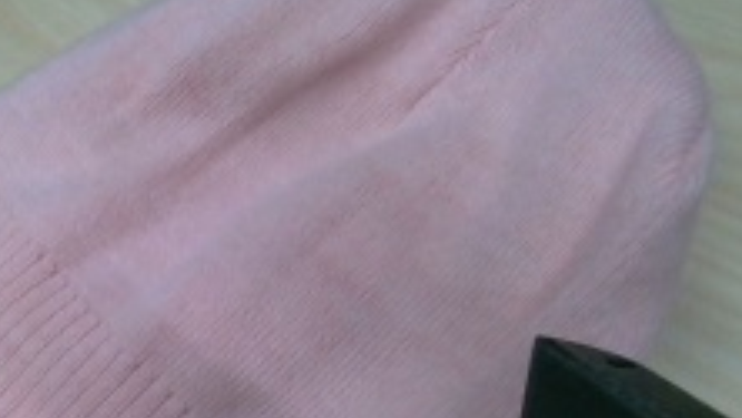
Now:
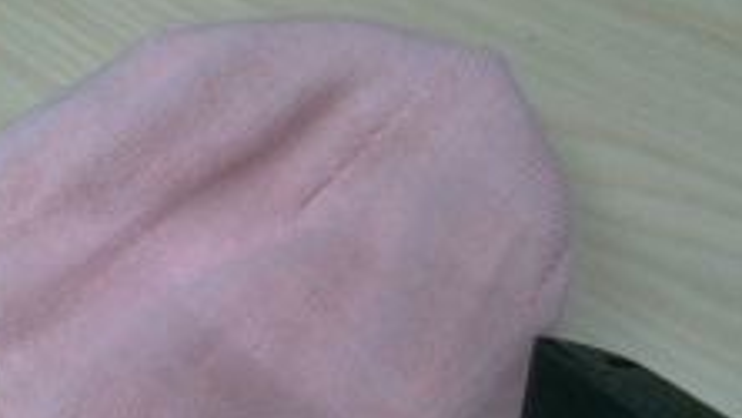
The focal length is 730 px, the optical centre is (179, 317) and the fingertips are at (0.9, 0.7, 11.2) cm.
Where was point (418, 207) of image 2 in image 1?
[538, 98]
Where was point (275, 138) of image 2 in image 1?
[384, 36]
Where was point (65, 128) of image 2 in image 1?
[168, 25]
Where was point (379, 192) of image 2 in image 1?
[493, 87]
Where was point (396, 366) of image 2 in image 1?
[523, 248]
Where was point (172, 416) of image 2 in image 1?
[284, 305]
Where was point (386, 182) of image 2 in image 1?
[499, 77]
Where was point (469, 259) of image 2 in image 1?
[599, 140]
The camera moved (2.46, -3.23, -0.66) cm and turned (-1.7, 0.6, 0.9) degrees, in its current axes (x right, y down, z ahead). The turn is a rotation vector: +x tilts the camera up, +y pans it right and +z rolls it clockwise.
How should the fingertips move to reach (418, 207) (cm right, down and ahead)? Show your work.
In image 1: (538, 98)
Lens distortion: small
With the camera's turn undone = (538, 98) rotated by (1.7, -0.6, -0.9) degrees = (528, 70)
Parallax in y = 70 - 207 = -137 px
Pixels from centre = 70 - 317 = -247 px
Depth = (focal length · move down - pixels from centre · move ahead) / parallax = (730 · (-3.23) - (-247) · (-0.66)) / (-137) = (-2357.9 - 163.02) / (-137) = -2520.92 / (-137) = 18.4 cm
Right of the camera = (x - centre x) · depth / focal length = (418 - 179) · 18.4 / 730 = 6.0 cm
Down from the camera = (y - centre y) · depth / focal length = (207 - 317) · 18.4 / 730 = -2.8 cm
Offset = (right, down, depth) - fingertips = (6.0, -2.8, 18.4) - (0.9, 0.7, 11.2) = (5.1, -3.5, 7.2) cm
Between the fingers? no
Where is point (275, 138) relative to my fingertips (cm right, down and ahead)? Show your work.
In image 1: (384, 36)
Lens distortion: small
With the camera's turn undone = (384, 36) rotated by (1.7, -0.6, -0.9) degrees = (374, 9)
Parallax in y = 9 - 138 = -129 px
Pixels from centre = 9 - 317 = -308 px
Depth = (focal length · move down - pixels from centre · move ahead) / parallax = (730 · (-3.23) - (-308) · (-0.66)) / (-129) = (-2357.9 - 203.28) / (-129) = -2561.18 / (-129) = 19.9 cm
Right of the camera = (x - centre x) · depth / focal length = (275 - 179) · 19.9 / 730 = 2.6 cm
Down from the camera = (y - centre y) · depth / focal length = (138 - 317) · 19.9 / 730 = -4.9 cm
Offset = (right, down, depth) - fingertips = (2.6, -4.9, 19.9) - (0.9, 0.7, 11.2) = (1.7, -5.6, 8.7) cm
Between the fingers? no
